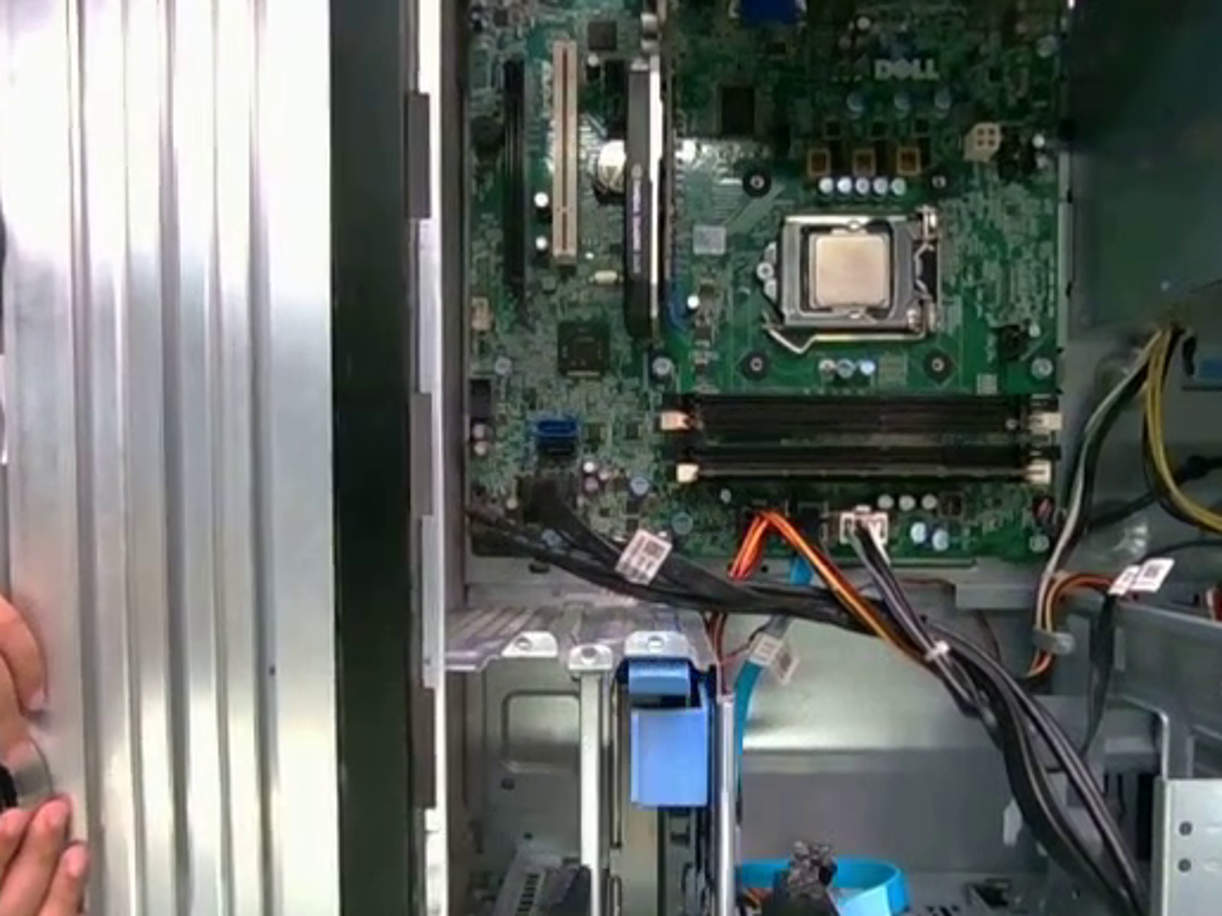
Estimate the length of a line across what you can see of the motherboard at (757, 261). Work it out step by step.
Actual span ≈ 24.3 cm
Edges: (468, 261), (1057, 261)
Apparent span = 1057 − 468 = 589 px
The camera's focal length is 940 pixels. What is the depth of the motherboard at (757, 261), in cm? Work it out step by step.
Distance = focal length × actual span / apparent span = 940 × 24.3 / 589 = 38.8 cm
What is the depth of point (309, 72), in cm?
40.6
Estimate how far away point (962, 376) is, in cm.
38.7
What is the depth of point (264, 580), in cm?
41.6
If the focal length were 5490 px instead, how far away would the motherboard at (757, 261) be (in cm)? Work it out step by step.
Distance = focal length × actual span / apparent span = 5490 × 24.3 / 589 = 226.5 cm
